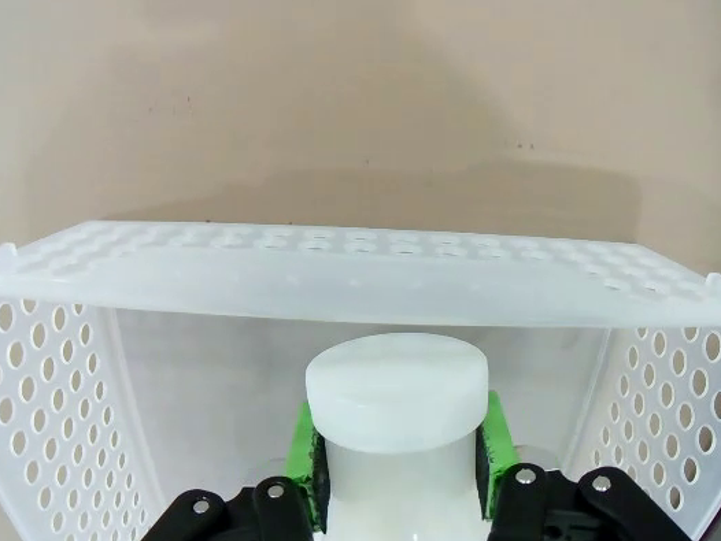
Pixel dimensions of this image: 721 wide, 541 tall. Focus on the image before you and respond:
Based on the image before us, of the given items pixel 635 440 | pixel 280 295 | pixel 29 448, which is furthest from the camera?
pixel 635 440

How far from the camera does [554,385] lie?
0.556 ft

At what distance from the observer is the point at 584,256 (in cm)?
13.0

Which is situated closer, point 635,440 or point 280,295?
point 280,295

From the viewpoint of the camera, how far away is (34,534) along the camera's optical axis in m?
0.115

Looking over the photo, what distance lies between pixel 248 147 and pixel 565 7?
10.2cm

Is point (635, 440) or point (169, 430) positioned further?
point (169, 430)

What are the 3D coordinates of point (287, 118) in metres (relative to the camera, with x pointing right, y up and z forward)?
(-0.021, 0.044, 0.137)

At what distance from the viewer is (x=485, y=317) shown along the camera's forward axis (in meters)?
0.079

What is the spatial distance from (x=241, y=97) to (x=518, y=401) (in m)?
0.140

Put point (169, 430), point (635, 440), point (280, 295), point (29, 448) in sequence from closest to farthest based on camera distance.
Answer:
point (280, 295)
point (29, 448)
point (635, 440)
point (169, 430)

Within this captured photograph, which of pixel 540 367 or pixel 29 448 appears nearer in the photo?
pixel 29 448

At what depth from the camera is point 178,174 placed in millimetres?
144

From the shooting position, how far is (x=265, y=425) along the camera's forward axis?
0.179 m

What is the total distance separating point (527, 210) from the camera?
0.146 m

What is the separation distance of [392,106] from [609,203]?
0.074m

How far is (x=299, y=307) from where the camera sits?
0.080 meters

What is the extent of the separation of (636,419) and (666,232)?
6.5cm

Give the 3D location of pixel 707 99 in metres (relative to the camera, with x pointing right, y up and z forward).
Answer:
(0.113, 0.058, 0.129)

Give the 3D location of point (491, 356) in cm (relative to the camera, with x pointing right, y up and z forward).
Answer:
(4.5, -2.9, 16.5)

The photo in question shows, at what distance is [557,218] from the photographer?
0.479 ft

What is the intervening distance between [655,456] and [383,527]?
0.293 feet

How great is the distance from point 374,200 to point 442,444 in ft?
0.235
